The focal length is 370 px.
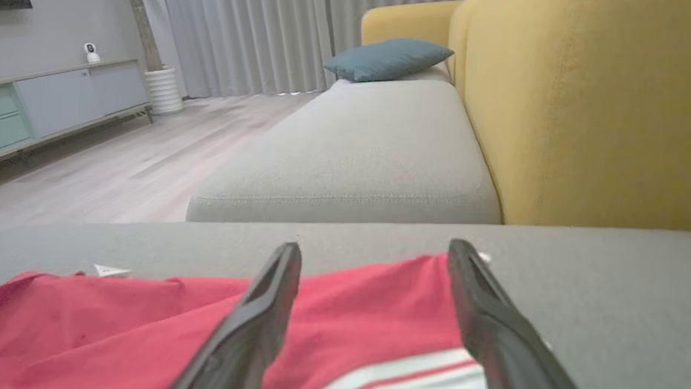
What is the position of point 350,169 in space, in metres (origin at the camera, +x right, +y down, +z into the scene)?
(0.010, -0.044, 0.655)

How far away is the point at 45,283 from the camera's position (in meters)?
0.290

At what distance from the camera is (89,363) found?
0.744ft

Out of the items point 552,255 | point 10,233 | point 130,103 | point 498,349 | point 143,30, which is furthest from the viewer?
point 143,30

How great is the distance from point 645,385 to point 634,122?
0.333 meters

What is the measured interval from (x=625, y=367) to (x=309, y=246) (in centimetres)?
28.6

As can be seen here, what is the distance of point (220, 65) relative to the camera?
12.989 feet

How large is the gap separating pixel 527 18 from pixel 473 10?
1008 millimetres

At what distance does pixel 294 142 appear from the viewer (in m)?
0.804

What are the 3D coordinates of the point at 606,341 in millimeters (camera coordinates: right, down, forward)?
(177, 99, 227)

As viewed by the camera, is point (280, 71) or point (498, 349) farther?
point (280, 71)

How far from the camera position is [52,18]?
2645mm

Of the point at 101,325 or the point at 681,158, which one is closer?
the point at 101,325

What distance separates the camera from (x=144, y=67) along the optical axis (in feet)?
11.005

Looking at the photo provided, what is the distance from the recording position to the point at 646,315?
0.801ft

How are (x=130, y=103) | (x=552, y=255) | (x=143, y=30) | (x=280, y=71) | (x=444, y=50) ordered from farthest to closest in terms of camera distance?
(x=280, y=71), (x=143, y=30), (x=130, y=103), (x=444, y=50), (x=552, y=255)

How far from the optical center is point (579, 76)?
0.417 m

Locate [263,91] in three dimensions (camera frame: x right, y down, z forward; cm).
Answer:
(-84.5, -107.1, 396.8)

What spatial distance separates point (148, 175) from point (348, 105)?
4.172ft

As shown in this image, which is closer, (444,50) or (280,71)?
(444,50)

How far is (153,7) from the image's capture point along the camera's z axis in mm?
3598

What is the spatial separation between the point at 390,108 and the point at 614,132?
0.668 meters

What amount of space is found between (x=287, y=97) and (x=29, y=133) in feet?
6.711
